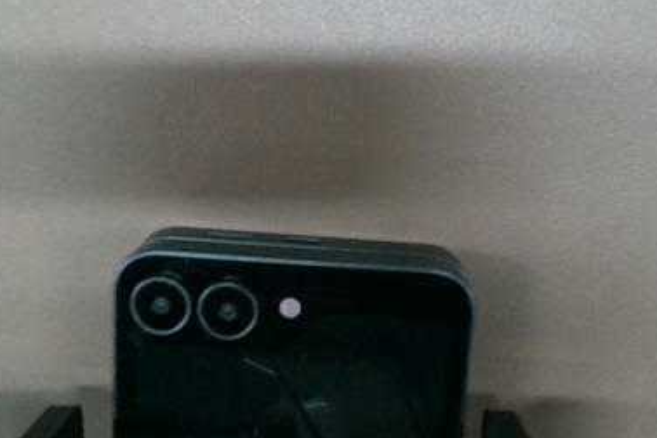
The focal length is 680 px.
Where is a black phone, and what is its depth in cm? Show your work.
Location: (296, 412)
Opposite edges: (113, 403), (464, 403)
Span in pixels = 464 − 113 = 351 px
True span ≈ 7.1 cm
Depth = focal length × true span ÷ span in pixels = 680 × 7.1 ÷ 351 = 13.8 cm
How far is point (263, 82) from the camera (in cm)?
13.5
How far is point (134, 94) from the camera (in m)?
0.14
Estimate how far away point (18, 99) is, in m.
0.14
